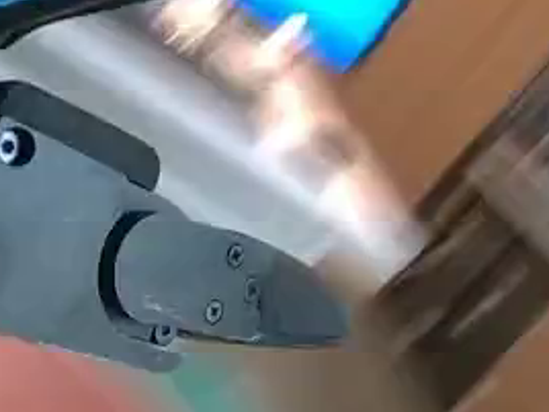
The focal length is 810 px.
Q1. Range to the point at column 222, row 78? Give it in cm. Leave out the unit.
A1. 124

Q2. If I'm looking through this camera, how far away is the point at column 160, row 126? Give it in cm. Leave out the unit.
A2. 96

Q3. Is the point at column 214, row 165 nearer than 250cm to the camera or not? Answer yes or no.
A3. yes

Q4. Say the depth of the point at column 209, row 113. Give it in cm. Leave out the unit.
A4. 105

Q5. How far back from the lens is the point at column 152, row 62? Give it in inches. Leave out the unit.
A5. 41

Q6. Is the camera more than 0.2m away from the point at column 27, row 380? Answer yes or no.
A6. yes

